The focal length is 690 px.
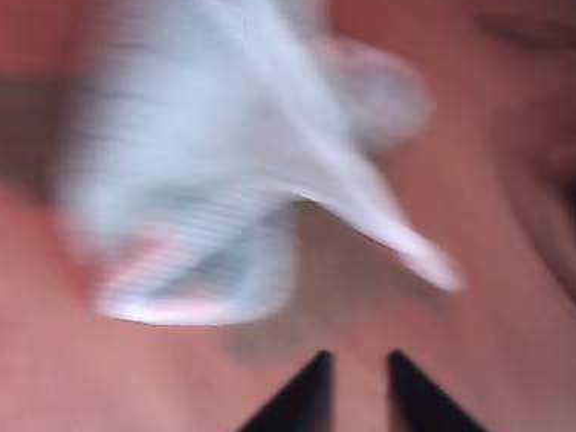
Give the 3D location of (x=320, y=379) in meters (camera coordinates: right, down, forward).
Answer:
(0.005, 0.027, 0.115)

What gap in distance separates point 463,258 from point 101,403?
21.5 cm

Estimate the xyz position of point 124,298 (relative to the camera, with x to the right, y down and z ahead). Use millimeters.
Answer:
(-83, 42, 360)

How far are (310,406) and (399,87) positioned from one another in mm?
357

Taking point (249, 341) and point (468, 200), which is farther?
point (468, 200)

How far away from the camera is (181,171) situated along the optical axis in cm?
38.3

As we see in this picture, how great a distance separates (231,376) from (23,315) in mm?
107

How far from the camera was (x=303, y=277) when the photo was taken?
0.387 meters

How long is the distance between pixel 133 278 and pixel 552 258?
0.248m

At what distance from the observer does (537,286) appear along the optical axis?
40.9 centimetres

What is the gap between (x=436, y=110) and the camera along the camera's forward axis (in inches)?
17.17

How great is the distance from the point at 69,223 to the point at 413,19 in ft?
0.824

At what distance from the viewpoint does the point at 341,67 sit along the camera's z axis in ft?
1.422

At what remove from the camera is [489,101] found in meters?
0.445

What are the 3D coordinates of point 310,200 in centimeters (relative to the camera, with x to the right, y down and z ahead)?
(1.3, -0.9, 40.2)

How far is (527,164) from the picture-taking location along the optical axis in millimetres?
435

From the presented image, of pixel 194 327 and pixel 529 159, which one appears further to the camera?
pixel 529 159

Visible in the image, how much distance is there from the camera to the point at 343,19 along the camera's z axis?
0.445 meters

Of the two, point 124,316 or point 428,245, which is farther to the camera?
point 428,245

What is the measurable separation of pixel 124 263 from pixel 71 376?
0.063 meters

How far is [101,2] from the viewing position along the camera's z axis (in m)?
0.420
